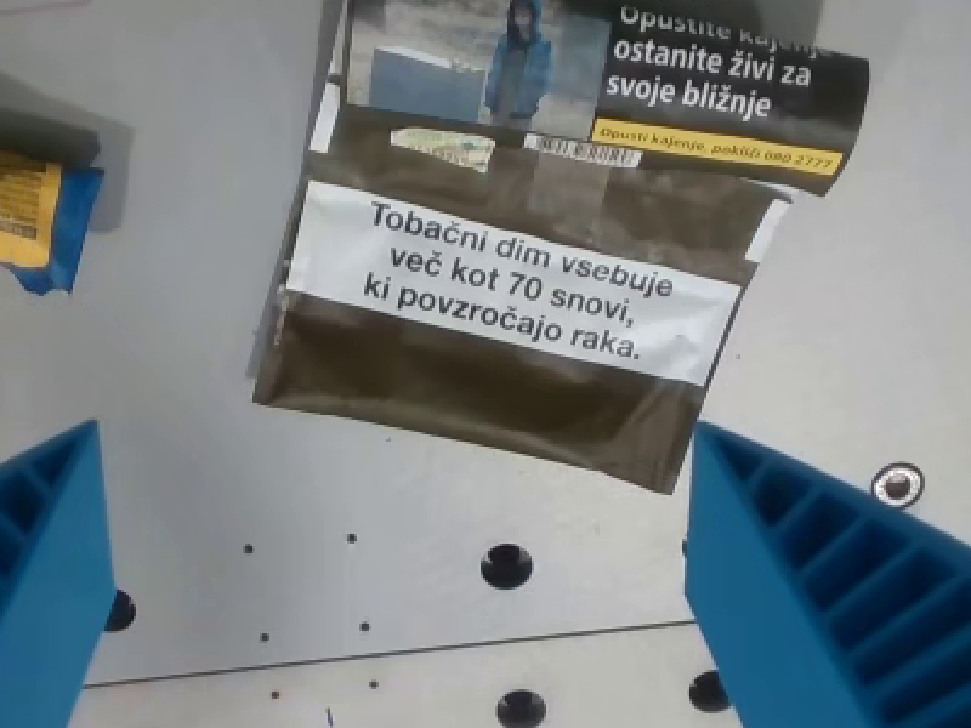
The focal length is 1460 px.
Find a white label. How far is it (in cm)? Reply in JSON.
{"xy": [379, 253], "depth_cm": 45.6}
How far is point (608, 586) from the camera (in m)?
0.512
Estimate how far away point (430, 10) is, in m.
0.401
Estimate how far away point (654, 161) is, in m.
0.426
